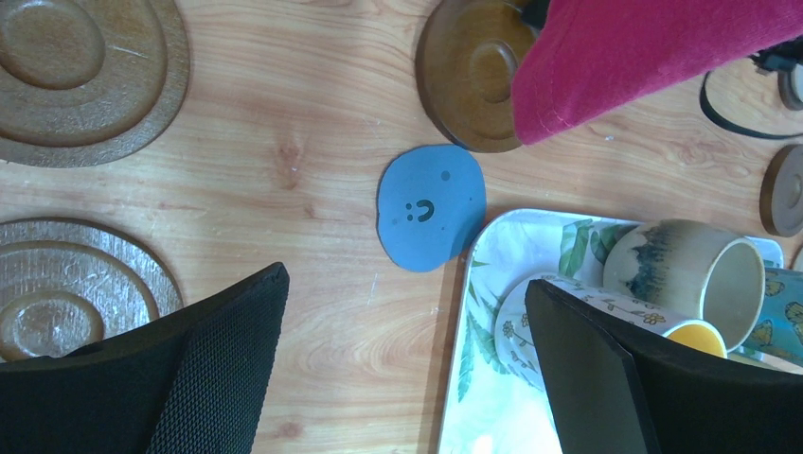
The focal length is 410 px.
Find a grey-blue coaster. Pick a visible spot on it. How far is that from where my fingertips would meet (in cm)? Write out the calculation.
Where the fingertips would meet: pixel (406, 282), depth ≈ 14.9 cm
Grey-blue coaster: pixel (430, 199), depth ≈ 27.6 cm
Forward = object depth − fingertip depth = 27.6 − 14.9 = 12.7 cm
Right of the fingertips ≈ 1.5 cm
Down from the fingertips ≈ -4.0 cm
Straight-line distance = √(forward² + right² + down²) = √(12.7² + 1.5² + (-4.0)²) = 13.4 cm
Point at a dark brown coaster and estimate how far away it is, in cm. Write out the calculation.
Location: (781, 186)
Opposite edges: (781, 150), (781, 235)
Apparent span = 235 − 150 = 85 px
Physical span ≈ 10.0 cm
Distance from the camera = focal length × physical span / apparent span = 410 × 10.0 / 85 = 48.2 cm
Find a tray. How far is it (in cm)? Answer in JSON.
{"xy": [497, 415], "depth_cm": 33.1}
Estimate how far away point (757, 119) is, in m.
0.436
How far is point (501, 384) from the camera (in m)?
0.327
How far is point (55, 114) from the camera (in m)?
0.179
